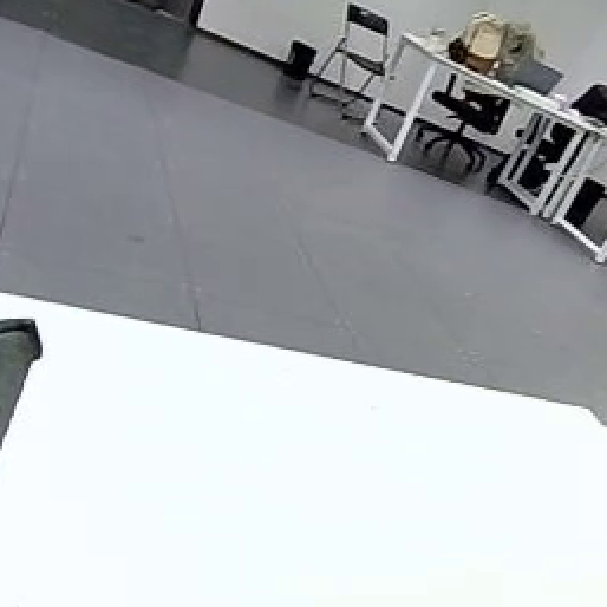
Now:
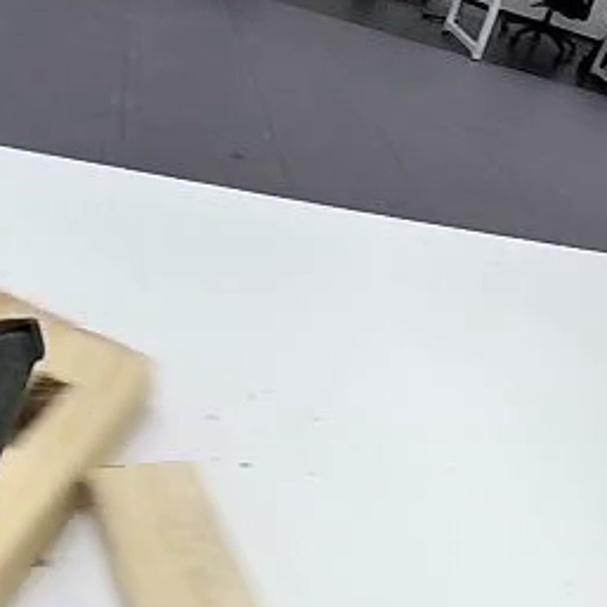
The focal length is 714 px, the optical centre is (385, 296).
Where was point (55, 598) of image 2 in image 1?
out of view
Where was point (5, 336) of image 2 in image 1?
on the gripper
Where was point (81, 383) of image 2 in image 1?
out of view
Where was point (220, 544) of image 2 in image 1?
out of view
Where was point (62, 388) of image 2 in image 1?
out of view
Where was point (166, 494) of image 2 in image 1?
out of view
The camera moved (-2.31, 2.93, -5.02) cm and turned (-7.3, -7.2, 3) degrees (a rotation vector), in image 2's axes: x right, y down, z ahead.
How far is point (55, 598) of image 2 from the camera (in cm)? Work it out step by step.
Match in image 1: out of view, so can't triangulate
Estimated depth ≈ 23.7 cm
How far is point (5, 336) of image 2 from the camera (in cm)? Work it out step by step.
Match in image 1: it moves with the camera, so can't triangulate
Estimated depth ≈ 9.2 cm
